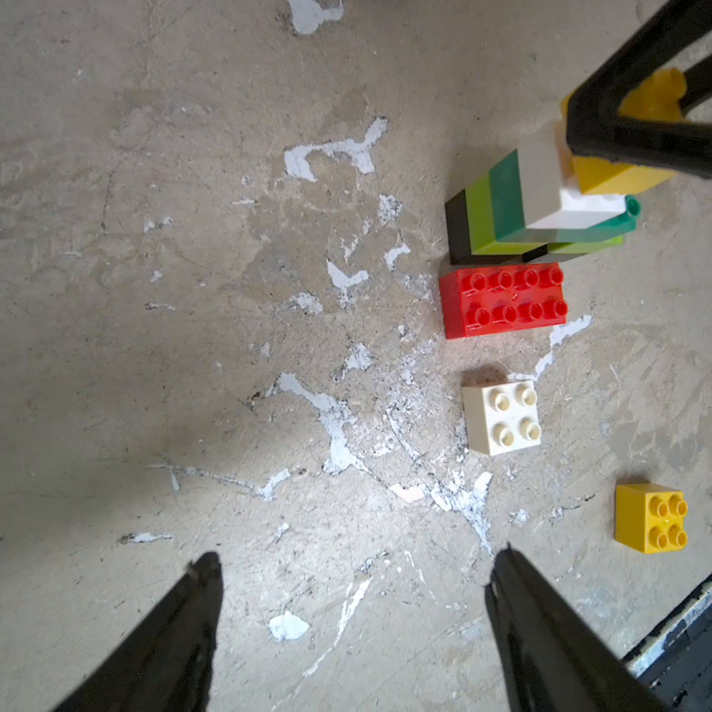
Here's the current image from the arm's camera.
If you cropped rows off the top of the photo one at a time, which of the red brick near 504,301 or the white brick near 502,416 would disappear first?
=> the red brick
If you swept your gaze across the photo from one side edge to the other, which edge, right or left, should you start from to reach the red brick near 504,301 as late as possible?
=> left
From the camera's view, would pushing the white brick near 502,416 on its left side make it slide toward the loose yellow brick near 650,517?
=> yes
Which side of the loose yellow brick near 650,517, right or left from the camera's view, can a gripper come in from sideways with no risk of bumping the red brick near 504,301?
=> right
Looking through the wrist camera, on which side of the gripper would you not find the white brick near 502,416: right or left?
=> left
